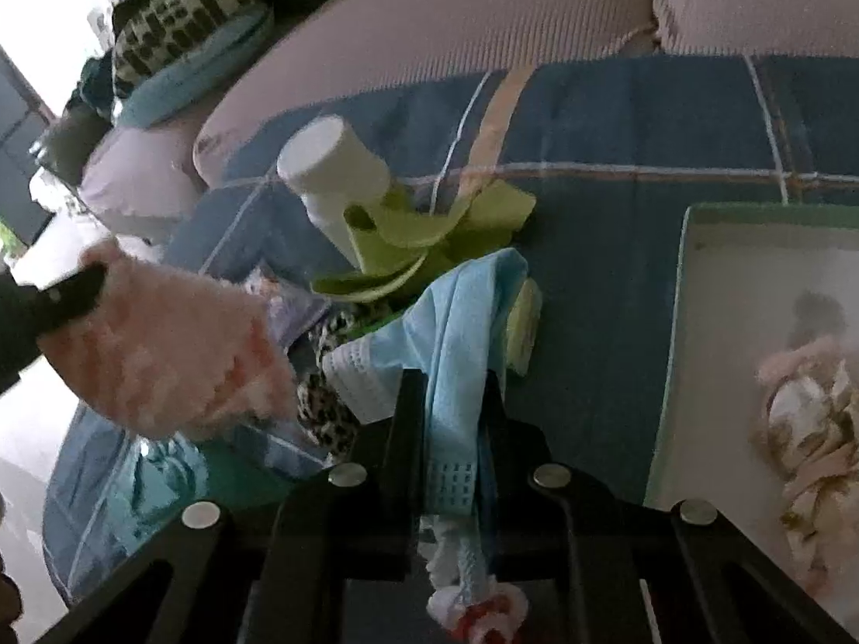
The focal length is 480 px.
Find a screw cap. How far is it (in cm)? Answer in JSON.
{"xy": [334, 169], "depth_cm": 25.6}
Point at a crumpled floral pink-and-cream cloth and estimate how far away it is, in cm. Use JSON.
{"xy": [822, 433], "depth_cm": 12.5}
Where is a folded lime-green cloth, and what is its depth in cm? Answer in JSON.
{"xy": [434, 239], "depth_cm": 25.2}
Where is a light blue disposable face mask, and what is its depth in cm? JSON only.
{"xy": [465, 324], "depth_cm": 11.4}
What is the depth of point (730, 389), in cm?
17.5
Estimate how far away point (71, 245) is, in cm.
240.6
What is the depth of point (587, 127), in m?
0.31
